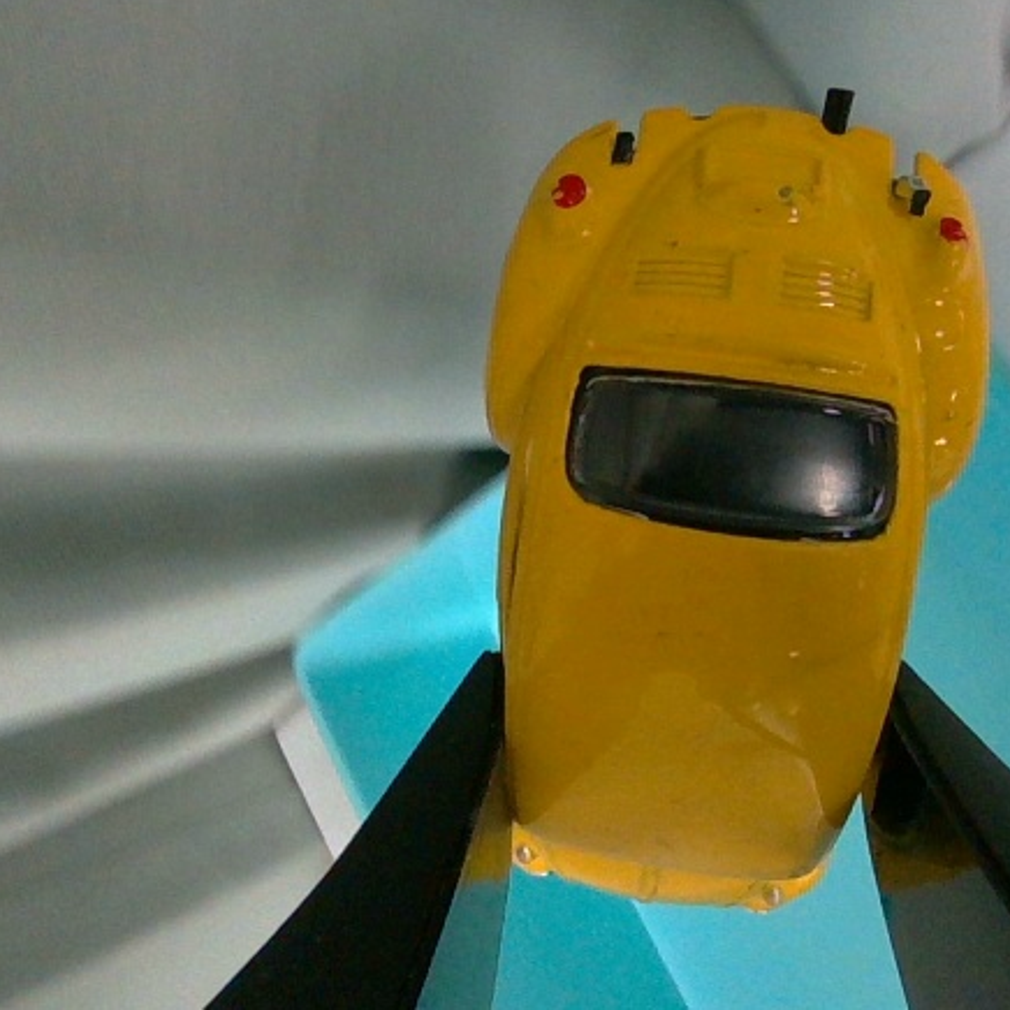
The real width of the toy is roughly 3.5 centimetres.
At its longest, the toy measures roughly 7.4 centimetres.
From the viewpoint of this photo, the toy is 7.4 centimetres away.
